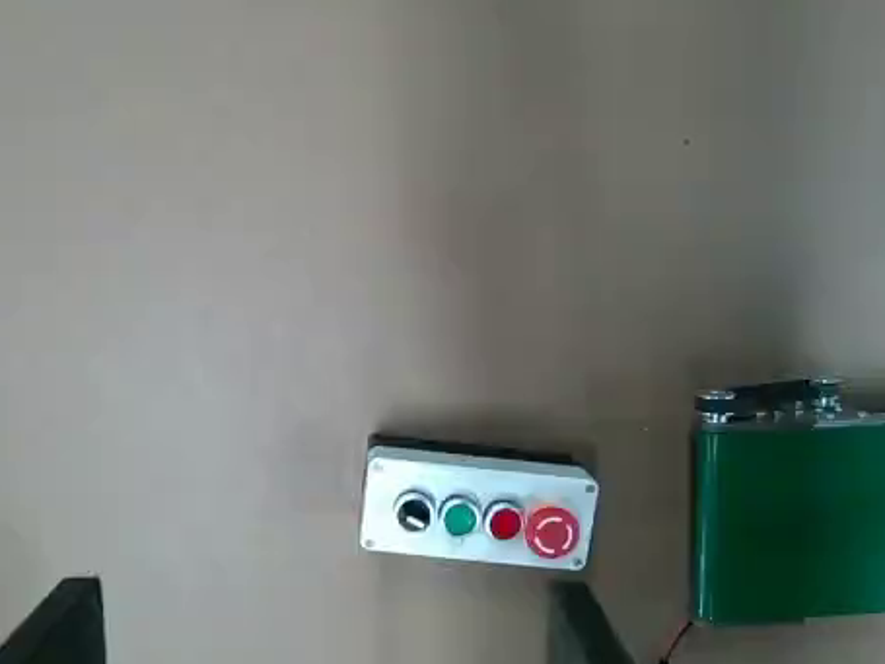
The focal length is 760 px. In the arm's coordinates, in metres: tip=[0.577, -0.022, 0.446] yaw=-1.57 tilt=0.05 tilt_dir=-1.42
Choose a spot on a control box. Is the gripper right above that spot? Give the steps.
Control box: pixel (479, 501)
Going straight down, the gripper lands at: (342, 344)
Offset right in the picture ≈ 0.099 m
Offset up in the picture ≈ -0.109 m
Picture right, in the arm's axes = (cos(yaw), sin(yaw)) = (cos(-1.57), sin(-1.57)) = (0.001, -1.000)
Picture up, in the arm's axes = (-sin(yaw), cos(yaw)) = (1.000, 0.001)
Move = offset right · picture right + offset up · picture up = 0.099 · (0.001, -1.000) + (-0.109) · (1.000, 0.001) = (-0.109, -0.099) m
Goal = tip + move = (0.577, -0.022) + (-0.109, -0.099) = (0.468, -0.121) m
Length of the move = √((-0.109)² + (-0.099)²) = 0.147 m
Lined up (within 0.02 m)? 0.147 ≥ 0.02, so no
